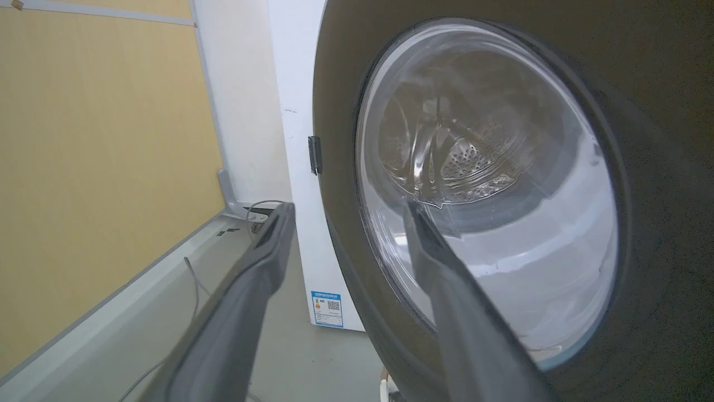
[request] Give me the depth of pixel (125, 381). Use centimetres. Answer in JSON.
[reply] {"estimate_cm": 57.8}
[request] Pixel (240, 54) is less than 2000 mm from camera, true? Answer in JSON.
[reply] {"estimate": true}
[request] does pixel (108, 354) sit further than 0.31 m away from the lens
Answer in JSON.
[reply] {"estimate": true}
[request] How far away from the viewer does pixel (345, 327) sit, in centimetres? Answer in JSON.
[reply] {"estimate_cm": 64.4}
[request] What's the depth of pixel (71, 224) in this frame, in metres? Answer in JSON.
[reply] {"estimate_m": 0.611}
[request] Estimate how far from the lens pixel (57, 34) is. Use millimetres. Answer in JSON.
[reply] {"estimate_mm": 538}
